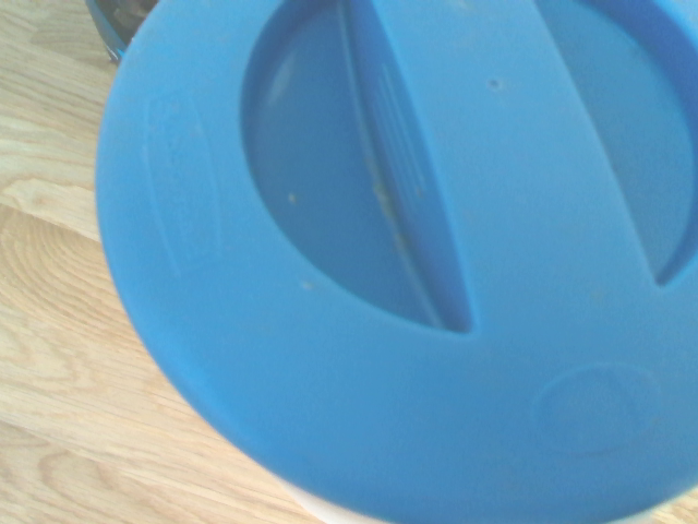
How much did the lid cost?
Can't tell from the photo.
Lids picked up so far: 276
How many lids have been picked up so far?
So far, 276 lids have been picked up.
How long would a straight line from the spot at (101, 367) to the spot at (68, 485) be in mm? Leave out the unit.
57
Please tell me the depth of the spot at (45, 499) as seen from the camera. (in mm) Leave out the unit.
310
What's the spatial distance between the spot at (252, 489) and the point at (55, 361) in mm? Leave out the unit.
120
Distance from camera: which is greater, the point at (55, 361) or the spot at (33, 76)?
spot at (33, 76)
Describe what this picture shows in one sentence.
A round blue plastic lid with a raised grip across its middle is seen from above, over a light wood-grain surface.
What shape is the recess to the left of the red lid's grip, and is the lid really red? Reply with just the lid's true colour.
Blue
